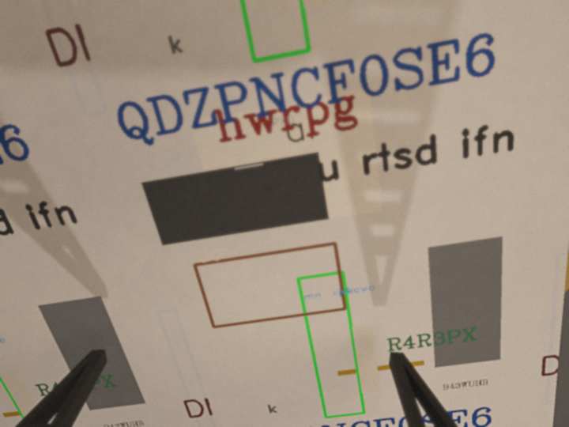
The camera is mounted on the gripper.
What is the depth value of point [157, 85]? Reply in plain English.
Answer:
Depth: 0.108 m.
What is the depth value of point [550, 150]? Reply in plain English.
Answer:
Approximately 0.113 m.
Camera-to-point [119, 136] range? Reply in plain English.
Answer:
0.113 m or so.
